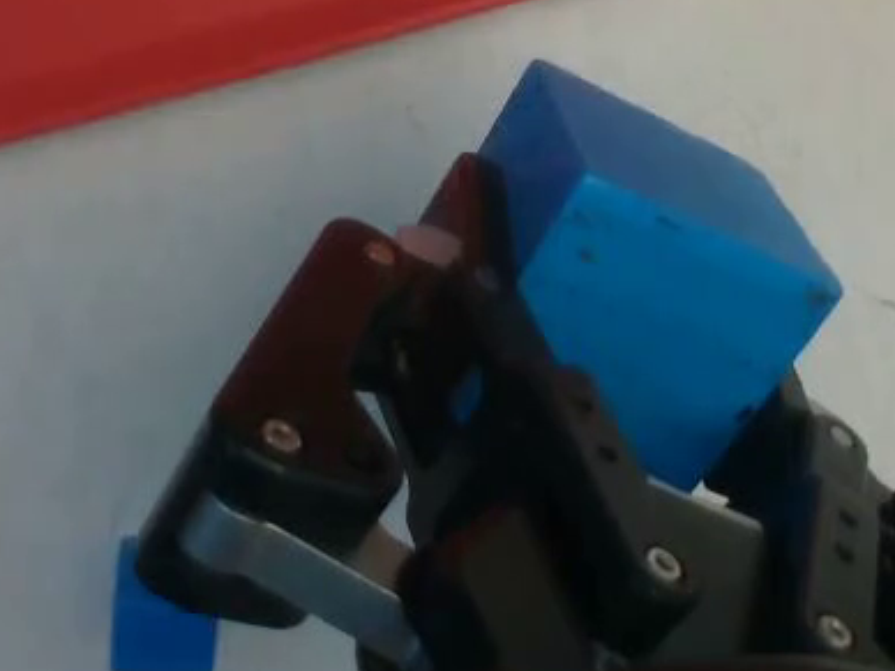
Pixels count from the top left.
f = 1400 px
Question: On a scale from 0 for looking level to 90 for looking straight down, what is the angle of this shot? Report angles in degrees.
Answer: 61

